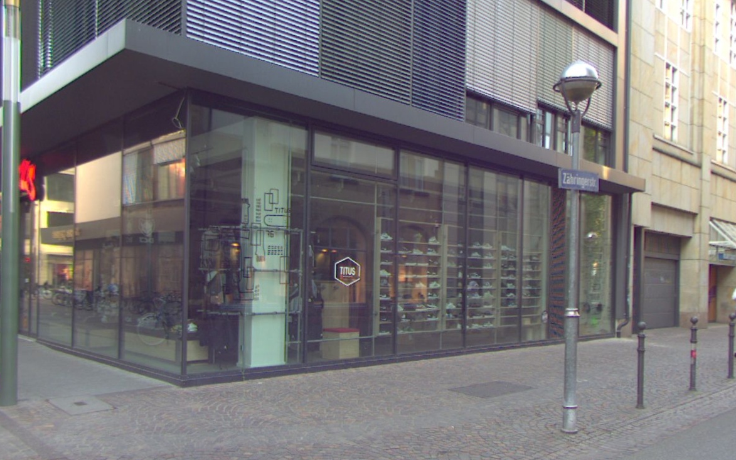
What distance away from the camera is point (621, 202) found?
686 inches

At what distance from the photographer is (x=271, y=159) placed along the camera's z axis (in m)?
9.66

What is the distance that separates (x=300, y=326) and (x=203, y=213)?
13.2 metres

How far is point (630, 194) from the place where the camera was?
1830 cm

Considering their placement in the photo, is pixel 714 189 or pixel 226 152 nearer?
pixel 226 152

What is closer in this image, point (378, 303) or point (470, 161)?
point (378, 303)

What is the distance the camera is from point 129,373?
8437 millimetres

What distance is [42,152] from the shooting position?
13.1 m

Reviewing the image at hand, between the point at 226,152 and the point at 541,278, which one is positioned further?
the point at 541,278

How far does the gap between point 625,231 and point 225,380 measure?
1304 cm

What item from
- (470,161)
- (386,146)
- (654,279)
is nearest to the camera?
(386,146)

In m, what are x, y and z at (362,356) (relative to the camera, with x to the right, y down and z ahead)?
(-0.11, 2.05, 10.28)

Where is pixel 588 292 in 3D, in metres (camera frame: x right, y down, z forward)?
(6.22, 1.71, 17.65)

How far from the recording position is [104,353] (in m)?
9.61

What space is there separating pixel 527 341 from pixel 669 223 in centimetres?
1001

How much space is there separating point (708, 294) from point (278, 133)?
23.2 meters

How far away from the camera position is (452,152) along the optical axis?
12.4 meters

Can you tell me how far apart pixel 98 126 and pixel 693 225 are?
1984 centimetres

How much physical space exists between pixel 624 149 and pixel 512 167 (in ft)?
18.0

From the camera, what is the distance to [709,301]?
86.4 ft

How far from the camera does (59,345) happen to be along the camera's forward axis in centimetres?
1121

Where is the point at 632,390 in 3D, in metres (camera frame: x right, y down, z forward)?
(3.41, 1.99, 8.00)

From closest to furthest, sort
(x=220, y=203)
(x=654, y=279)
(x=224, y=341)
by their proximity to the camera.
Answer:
(x=224, y=341), (x=220, y=203), (x=654, y=279)
